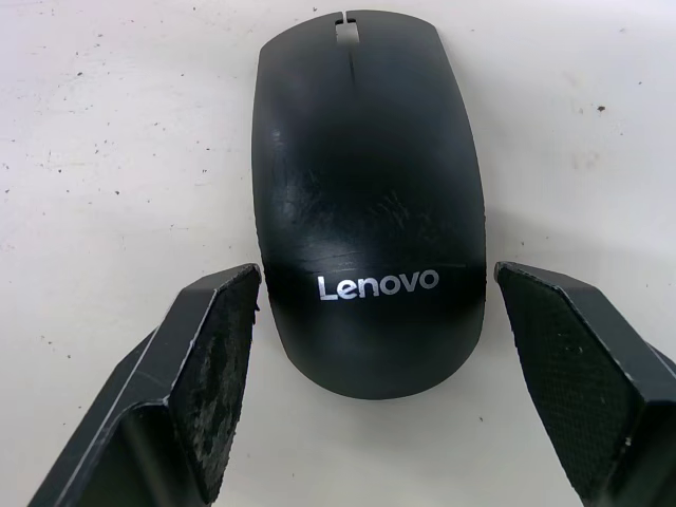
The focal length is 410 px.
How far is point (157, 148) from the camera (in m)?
0.125
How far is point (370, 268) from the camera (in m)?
0.090
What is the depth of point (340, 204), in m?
0.094
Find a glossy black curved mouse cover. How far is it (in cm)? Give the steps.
Location: (370, 200)
Edge pixels: (256, 218), (481, 190)
Apparent size = √((481 - 256)² + (218 - 190)²) = 227 px
Real size ≈ 5.5 cm
Depth = focal length · real size / apparent size = 410 · 5.5 / 227 = 9.9 cm
